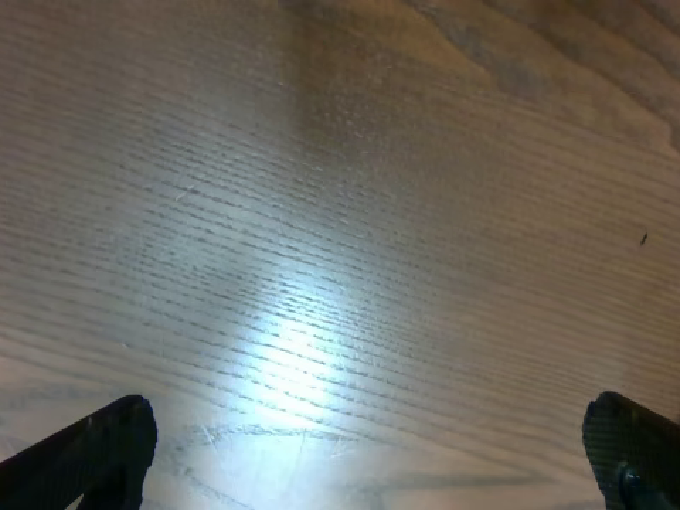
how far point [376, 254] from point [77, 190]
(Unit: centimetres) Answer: 12.4 cm
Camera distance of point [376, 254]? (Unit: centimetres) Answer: 20.1 cm
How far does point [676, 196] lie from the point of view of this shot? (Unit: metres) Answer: 0.191 m
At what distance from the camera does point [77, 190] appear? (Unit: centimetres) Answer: 19.1 cm
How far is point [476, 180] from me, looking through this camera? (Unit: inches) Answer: 7.4 in
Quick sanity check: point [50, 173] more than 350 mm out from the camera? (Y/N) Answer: N
